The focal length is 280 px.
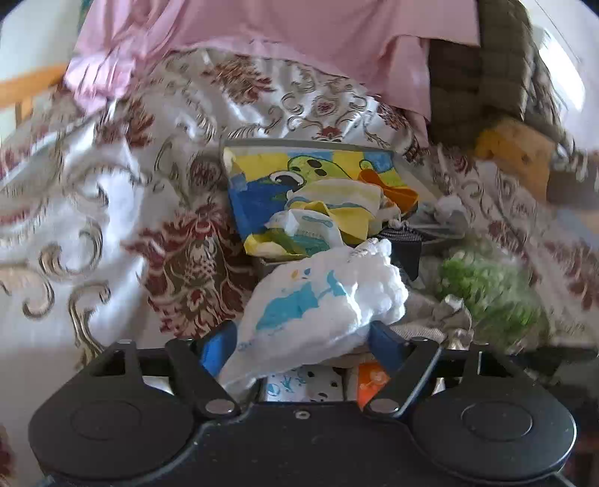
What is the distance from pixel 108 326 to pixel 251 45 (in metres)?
0.67

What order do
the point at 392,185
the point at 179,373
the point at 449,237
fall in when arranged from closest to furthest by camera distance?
the point at 179,373, the point at 449,237, the point at 392,185

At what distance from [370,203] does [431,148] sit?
489 millimetres

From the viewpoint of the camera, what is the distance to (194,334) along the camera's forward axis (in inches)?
7.63

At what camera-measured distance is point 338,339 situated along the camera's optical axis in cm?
14.6

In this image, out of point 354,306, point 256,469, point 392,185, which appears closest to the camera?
point 256,469

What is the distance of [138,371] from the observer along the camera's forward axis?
6.7 cm

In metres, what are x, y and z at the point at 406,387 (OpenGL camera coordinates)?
(0.028, -0.035, -0.067)

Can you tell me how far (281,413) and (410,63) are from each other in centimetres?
82.6

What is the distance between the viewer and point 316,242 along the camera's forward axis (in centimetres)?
26.9

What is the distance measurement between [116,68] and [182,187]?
18.53 inches

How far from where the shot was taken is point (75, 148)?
0.792ft

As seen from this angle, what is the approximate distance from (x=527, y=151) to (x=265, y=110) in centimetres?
64.5

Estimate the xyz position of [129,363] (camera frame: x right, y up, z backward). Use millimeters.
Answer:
(-54, -33, -71)

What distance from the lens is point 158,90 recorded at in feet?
1.35

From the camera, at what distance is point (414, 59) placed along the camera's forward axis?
0.58 m

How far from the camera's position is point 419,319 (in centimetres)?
18.9

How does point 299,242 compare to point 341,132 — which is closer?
point 299,242

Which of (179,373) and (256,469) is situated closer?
(256,469)

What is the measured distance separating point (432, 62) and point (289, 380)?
2.823ft

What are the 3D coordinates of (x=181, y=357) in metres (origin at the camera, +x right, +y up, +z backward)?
(-0.039, -0.031, -0.079)

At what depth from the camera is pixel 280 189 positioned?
38.3 centimetres

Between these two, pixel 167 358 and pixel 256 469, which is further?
pixel 167 358
